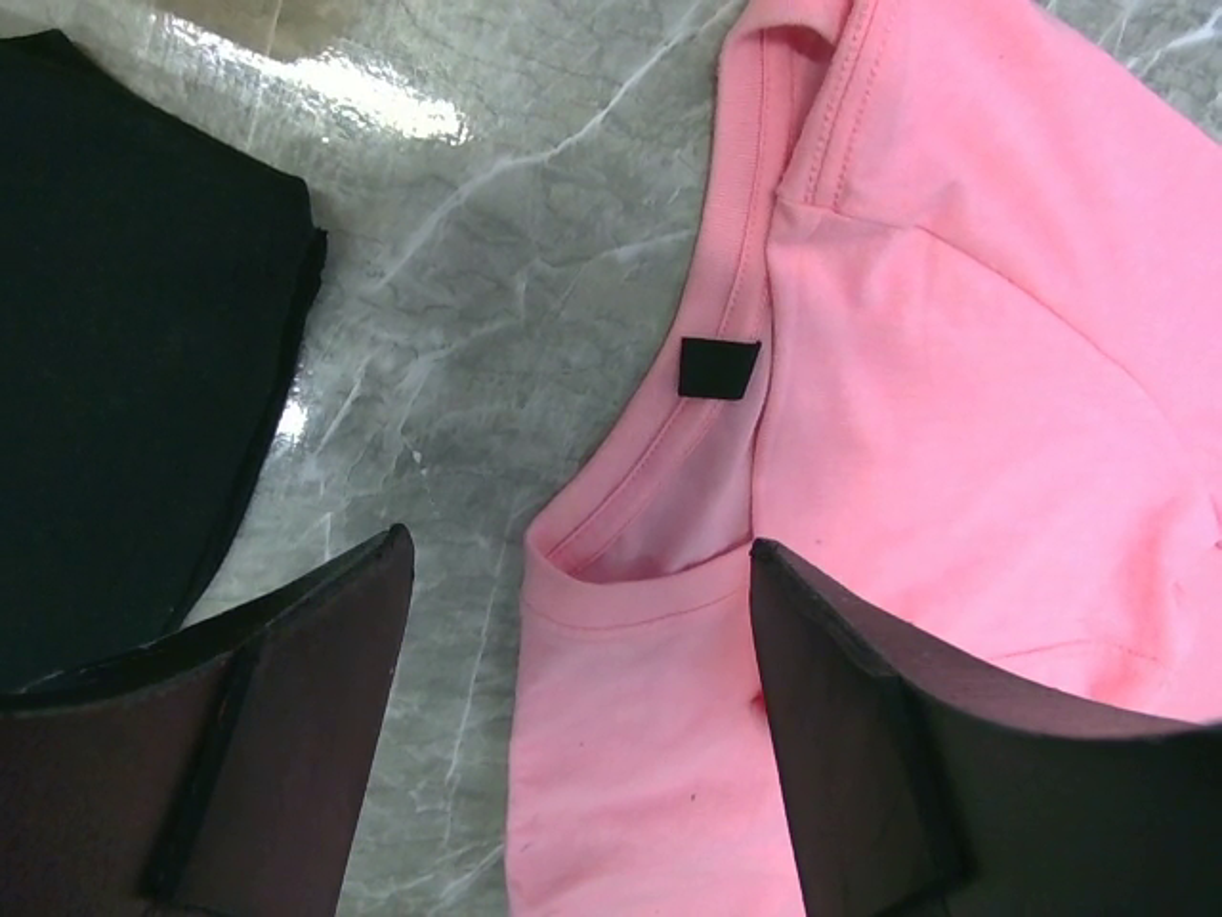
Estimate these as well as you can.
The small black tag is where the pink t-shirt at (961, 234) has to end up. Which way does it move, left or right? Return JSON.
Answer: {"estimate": "left"}
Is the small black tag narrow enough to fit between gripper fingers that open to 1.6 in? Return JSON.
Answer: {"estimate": true}
